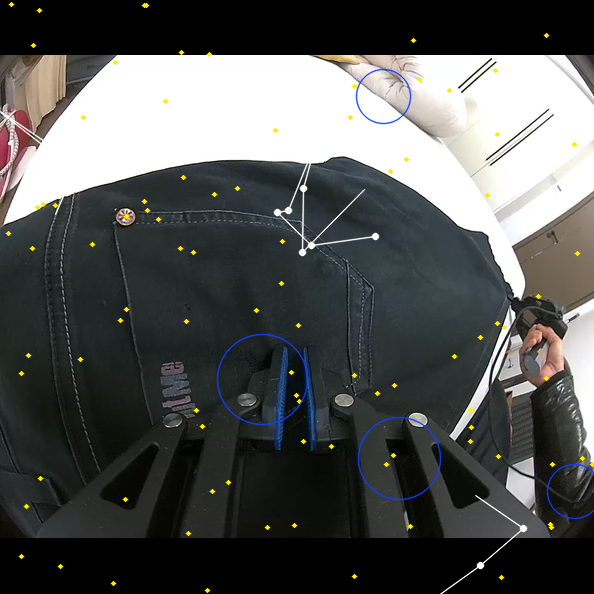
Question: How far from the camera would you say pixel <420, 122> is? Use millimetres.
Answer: 859

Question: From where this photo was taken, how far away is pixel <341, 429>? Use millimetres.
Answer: 72

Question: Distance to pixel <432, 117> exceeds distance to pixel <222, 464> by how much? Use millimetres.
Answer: 757

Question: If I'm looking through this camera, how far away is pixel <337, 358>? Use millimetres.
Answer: 144

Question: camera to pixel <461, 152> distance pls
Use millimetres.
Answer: 1678

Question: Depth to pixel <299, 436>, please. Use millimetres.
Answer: 109

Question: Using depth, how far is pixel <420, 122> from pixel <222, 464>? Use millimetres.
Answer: 1377

